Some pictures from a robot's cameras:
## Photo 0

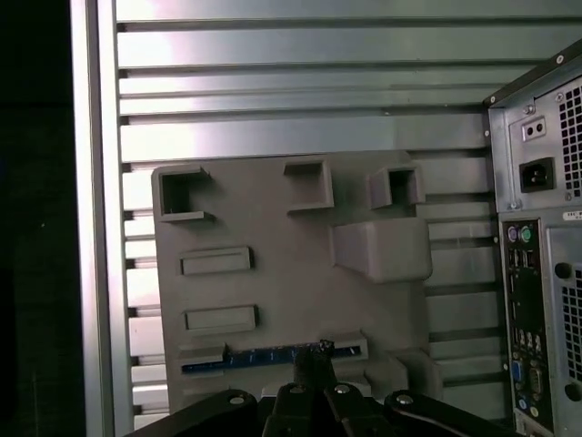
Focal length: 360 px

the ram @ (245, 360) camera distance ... 27.2 cm
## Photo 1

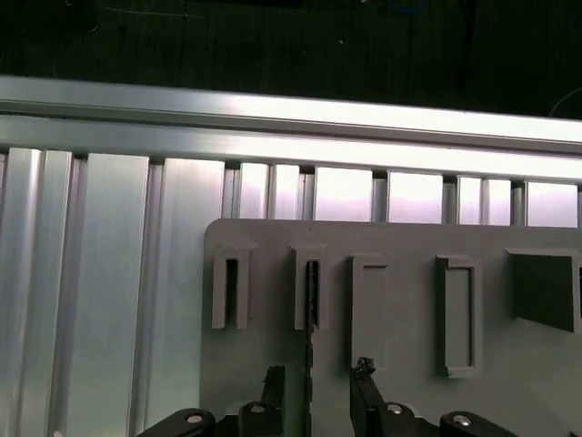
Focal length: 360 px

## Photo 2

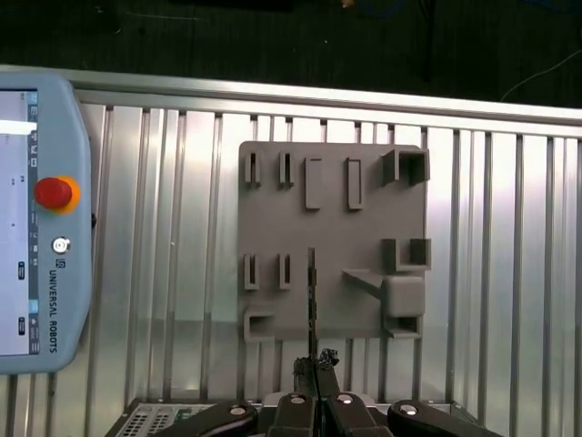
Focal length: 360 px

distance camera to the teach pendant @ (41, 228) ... 34.7 cm
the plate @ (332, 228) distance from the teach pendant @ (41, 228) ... 29.4 cm
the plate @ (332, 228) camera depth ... 40.0 cm
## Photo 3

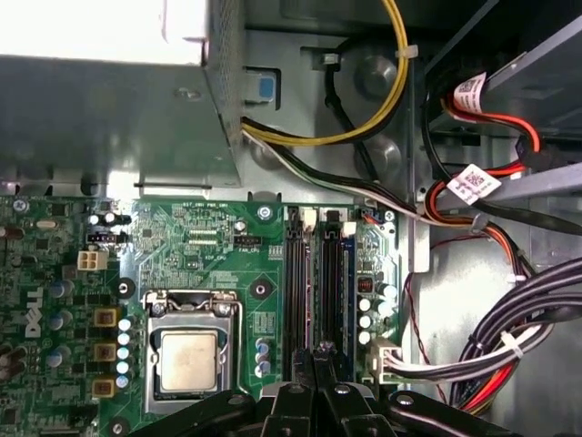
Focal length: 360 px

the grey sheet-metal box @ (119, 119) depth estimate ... 9.6 cm
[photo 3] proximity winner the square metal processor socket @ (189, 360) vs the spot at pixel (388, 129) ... the square metal processor socket @ (189, 360)
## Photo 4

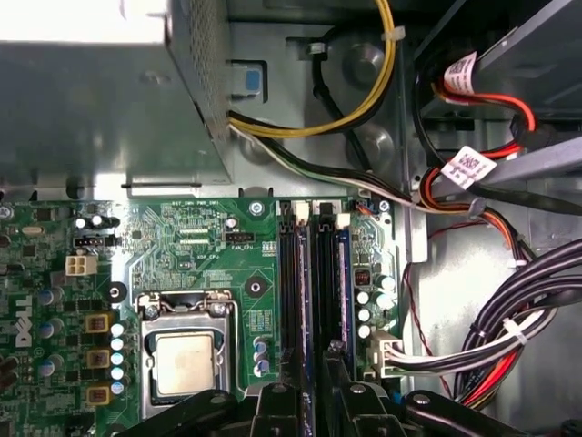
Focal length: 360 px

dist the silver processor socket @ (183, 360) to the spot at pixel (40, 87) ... 15.0 cm
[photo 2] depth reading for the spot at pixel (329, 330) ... 39.7 cm
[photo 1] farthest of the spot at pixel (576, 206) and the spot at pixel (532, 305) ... the spot at pixel (576, 206)
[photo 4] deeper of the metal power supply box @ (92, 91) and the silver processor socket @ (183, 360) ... the silver processor socket
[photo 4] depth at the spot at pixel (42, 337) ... 18.5 cm
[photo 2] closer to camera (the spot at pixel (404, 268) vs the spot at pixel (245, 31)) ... the spot at pixel (404, 268)
